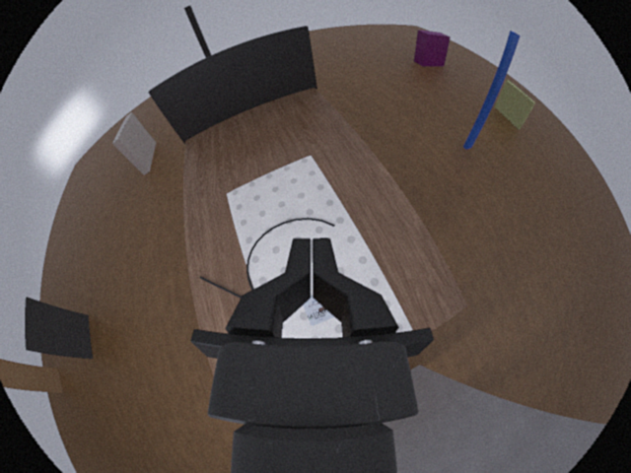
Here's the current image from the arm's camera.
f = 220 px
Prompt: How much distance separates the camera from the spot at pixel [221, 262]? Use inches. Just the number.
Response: 17.3

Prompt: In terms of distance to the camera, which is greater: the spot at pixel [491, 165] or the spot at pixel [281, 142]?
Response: spot at pixel [491, 165]

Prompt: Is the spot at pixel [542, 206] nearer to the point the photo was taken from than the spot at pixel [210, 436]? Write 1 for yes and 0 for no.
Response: 0

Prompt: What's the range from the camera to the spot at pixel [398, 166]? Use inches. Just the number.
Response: 48.5

